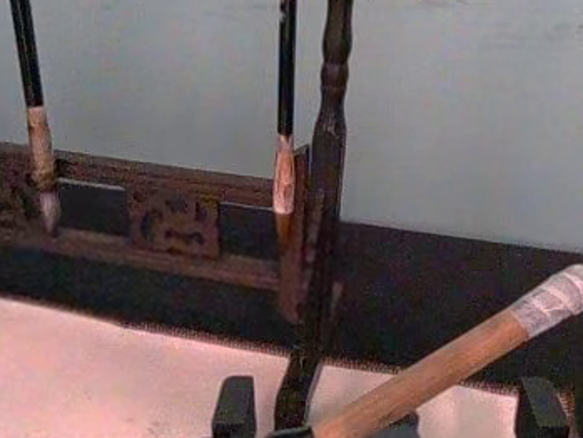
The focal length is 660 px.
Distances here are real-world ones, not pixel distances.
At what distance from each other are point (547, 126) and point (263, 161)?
8.09 inches

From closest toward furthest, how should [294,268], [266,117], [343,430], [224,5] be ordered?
1. [343,430]
2. [294,268]
3. [224,5]
4. [266,117]

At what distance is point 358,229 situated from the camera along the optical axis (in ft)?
1.591

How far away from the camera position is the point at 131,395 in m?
0.341

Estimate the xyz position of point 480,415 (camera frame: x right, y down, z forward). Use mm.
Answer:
(95, 98, 325)

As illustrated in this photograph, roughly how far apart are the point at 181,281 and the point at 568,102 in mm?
274

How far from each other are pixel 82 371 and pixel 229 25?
24.1cm

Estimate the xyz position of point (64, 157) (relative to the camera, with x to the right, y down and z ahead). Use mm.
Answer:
(-110, -30, 333)

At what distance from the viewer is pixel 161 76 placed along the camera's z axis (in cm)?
48.3

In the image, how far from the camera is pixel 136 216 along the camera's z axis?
1.114ft

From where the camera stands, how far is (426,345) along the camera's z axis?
0.374 m

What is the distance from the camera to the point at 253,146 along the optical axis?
492 mm

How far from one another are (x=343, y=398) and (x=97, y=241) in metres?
0.150

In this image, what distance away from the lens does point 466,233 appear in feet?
1.578

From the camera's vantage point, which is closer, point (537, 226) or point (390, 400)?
point (390, 400)

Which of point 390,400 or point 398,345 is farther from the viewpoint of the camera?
point 398,345

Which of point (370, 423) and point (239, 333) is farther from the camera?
point (239, 333)

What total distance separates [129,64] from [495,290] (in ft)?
0.993

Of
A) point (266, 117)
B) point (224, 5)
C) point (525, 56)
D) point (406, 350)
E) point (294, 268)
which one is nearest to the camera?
point (294, 268)

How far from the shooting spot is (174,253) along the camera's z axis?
13.59 inches

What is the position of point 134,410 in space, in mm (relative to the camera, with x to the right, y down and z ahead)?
(-75, 93, 332)

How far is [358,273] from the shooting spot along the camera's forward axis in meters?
0.436

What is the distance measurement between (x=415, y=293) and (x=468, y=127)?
0.120 m
